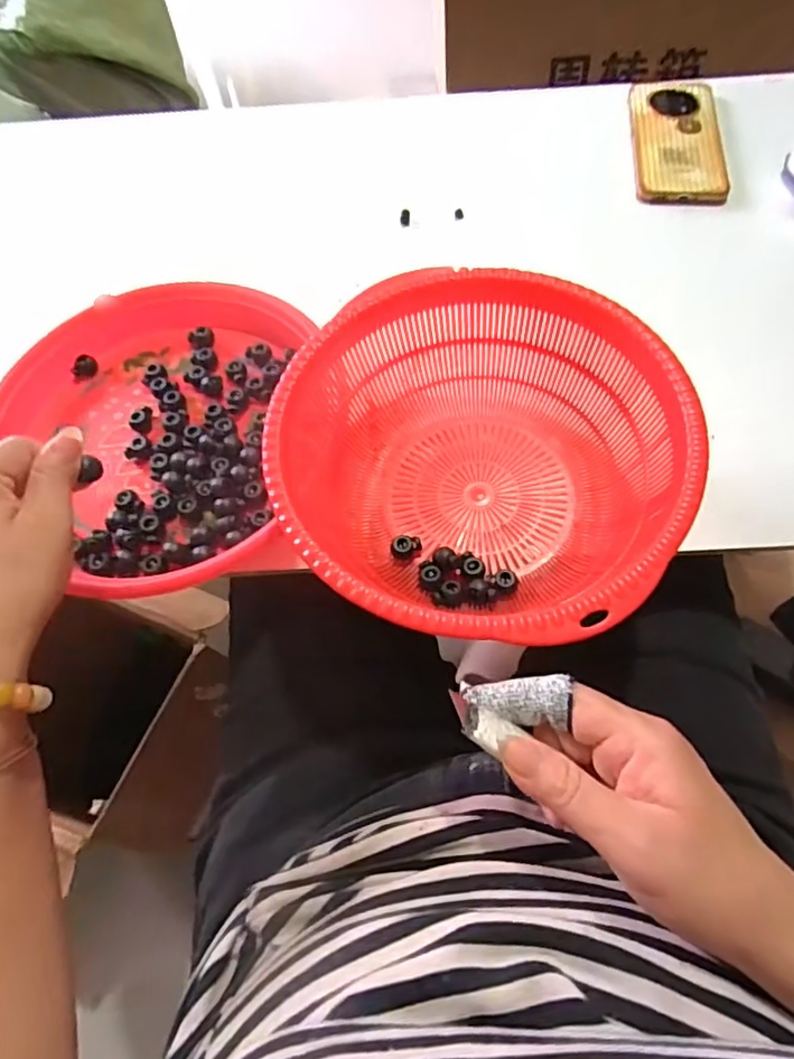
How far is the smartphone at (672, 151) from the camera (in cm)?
57.4
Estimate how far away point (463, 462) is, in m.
0.34
